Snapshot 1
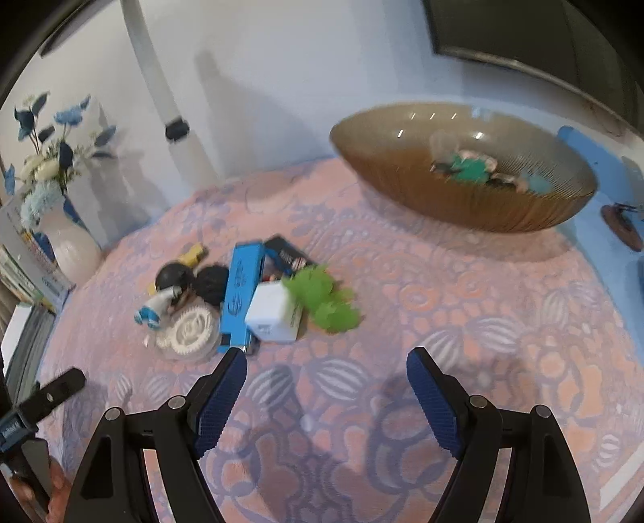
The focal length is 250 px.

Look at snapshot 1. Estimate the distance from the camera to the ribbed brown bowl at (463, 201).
120 millimetres.

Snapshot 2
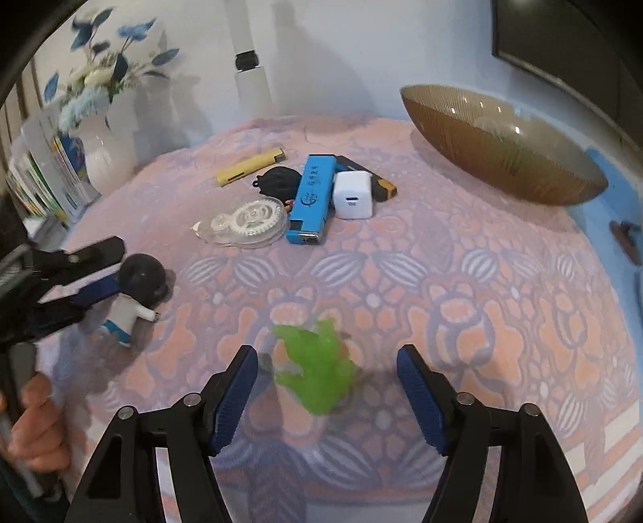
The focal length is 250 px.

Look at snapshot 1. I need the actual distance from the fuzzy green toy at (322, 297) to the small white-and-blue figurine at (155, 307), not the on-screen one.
135 millimetres.

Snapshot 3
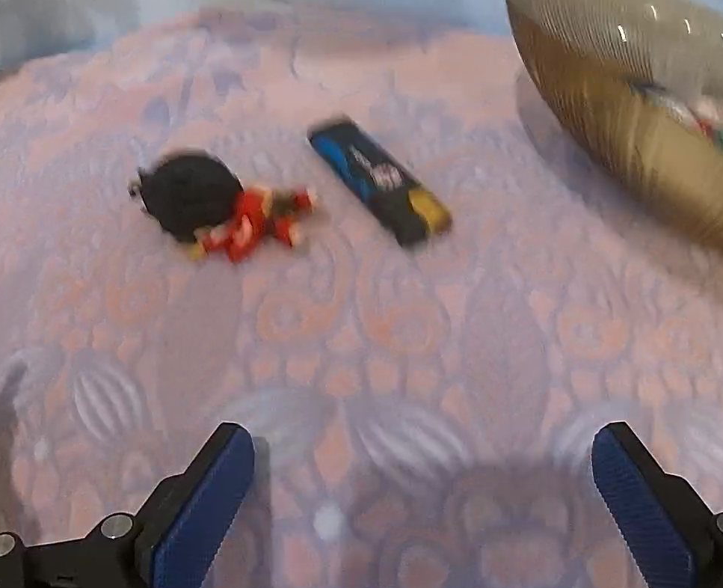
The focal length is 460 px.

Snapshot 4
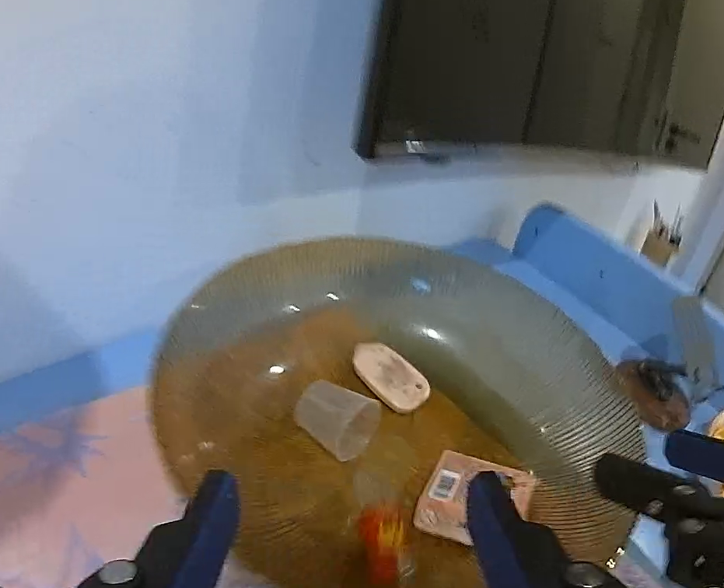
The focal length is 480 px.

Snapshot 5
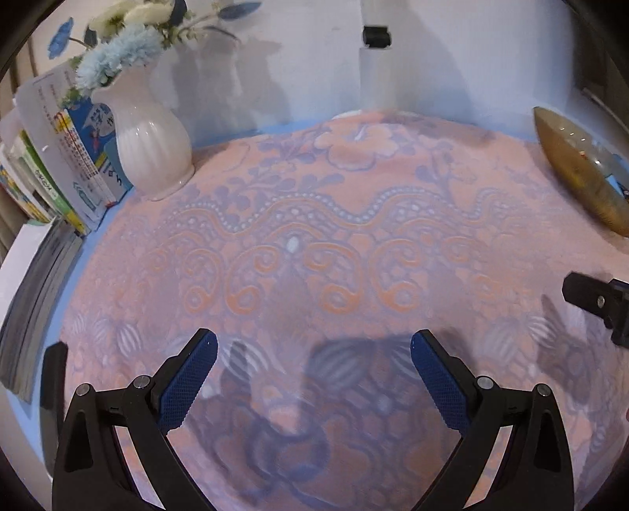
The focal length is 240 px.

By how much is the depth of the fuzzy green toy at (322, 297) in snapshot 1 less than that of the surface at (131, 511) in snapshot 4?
70 millimetres.

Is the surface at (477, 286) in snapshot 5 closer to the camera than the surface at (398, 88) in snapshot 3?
Yes.

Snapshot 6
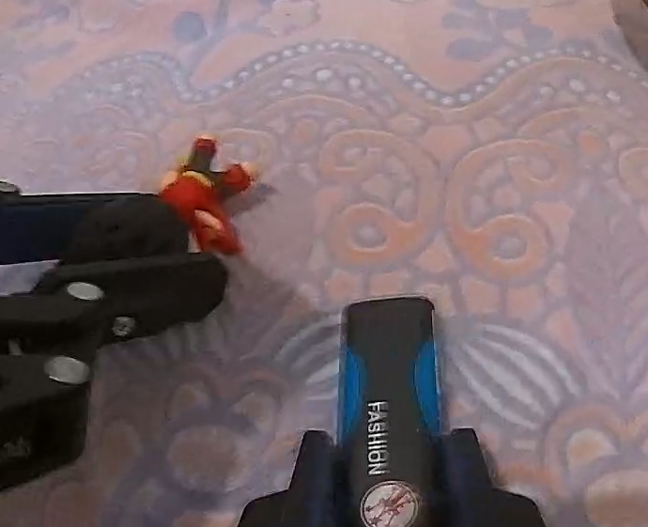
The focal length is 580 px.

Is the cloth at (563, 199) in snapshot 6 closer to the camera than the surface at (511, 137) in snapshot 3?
Yes.

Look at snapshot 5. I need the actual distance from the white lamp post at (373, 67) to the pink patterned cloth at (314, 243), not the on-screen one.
224 millimetres.

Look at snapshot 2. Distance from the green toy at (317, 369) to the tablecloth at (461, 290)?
97 millimetres.

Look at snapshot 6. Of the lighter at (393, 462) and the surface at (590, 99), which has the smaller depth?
The lighter at (393, 462).

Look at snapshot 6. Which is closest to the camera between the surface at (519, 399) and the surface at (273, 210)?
The surface at (519, 399).

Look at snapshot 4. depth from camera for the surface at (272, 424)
271 millimetres.

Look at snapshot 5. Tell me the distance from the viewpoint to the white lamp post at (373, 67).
203 millimetres.

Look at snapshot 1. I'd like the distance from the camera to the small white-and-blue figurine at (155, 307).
163 millimetres.

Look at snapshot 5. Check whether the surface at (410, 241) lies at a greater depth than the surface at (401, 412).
Yes.

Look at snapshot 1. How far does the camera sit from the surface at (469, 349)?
120 millimetres.

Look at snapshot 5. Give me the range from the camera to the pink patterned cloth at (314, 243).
169 millimetres.

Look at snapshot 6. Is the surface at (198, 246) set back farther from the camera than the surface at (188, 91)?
No.

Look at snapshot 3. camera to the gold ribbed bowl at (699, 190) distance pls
114 millimetres.

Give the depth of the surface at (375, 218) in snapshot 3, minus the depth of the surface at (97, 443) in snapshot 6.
39 millimetres.

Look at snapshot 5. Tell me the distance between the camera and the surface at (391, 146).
213 millimetres.

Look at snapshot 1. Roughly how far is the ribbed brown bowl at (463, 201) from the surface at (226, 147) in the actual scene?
376 millimetres.

